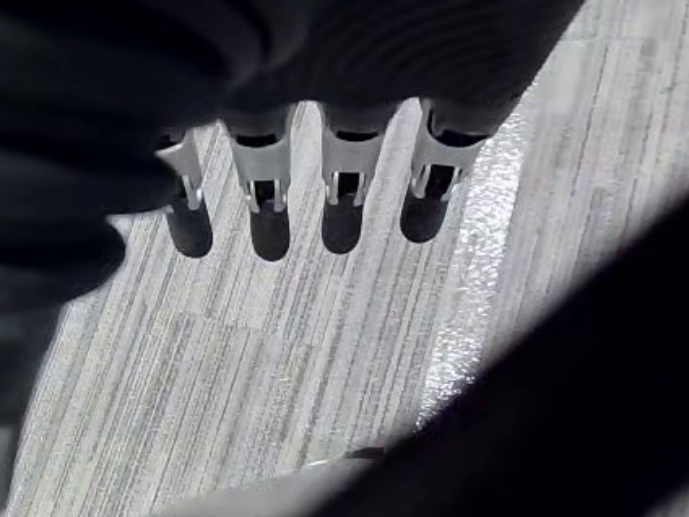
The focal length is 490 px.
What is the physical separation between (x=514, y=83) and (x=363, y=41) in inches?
1.23

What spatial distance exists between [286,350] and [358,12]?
500mm

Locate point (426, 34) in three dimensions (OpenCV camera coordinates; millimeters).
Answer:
(11, -31, 78)

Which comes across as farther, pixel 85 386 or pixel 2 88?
pixel 85 386

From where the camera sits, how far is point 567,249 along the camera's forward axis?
1.713 ft

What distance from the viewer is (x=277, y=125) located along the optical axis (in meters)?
0.126

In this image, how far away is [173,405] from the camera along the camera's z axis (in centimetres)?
54.3

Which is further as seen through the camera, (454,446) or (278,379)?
(278,379)

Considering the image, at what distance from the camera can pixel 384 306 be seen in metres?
0.546

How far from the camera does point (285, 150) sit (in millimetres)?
145

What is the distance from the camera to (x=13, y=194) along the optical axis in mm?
49

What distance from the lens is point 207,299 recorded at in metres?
0.582

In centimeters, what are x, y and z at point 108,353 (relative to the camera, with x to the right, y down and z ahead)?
(-29.7, 11.8, 57.4)

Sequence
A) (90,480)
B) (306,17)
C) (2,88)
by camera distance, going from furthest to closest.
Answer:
(90,480), (306,17), (2,88)

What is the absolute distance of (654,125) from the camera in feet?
1.795

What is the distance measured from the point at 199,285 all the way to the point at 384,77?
21.24 inches

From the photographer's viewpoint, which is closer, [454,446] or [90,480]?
[454,446]

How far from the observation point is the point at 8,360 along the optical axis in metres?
0.056

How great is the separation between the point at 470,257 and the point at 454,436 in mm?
390

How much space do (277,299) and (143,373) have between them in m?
0.188

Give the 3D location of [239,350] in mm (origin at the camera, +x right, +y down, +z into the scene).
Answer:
(-122, 107, 557)

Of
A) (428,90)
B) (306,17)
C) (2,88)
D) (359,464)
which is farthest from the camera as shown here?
(359,464)

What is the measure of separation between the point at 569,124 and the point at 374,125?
0.502 m
